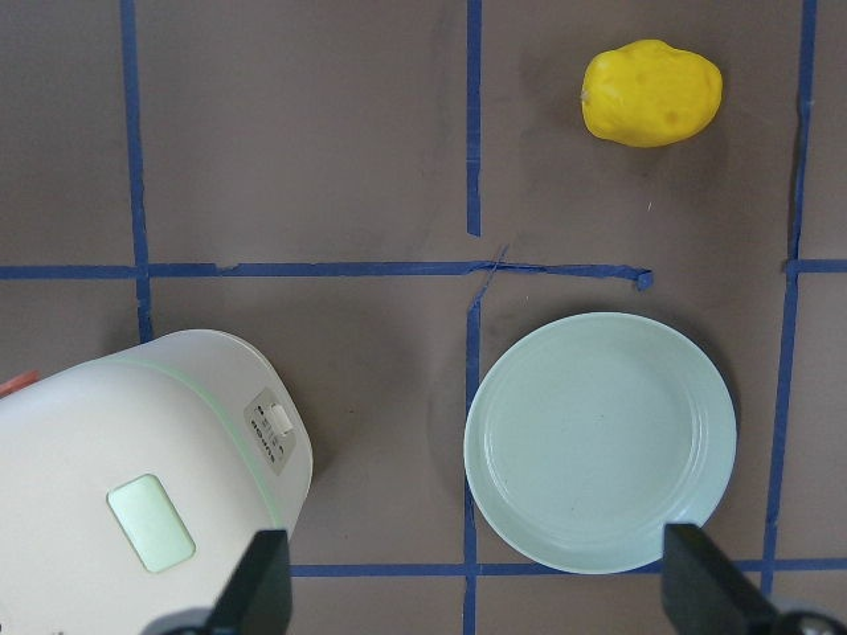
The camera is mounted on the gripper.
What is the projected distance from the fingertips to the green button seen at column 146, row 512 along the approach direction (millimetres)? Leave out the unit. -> 120
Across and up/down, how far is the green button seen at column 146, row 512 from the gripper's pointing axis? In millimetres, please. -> 142 to the left and 43 down
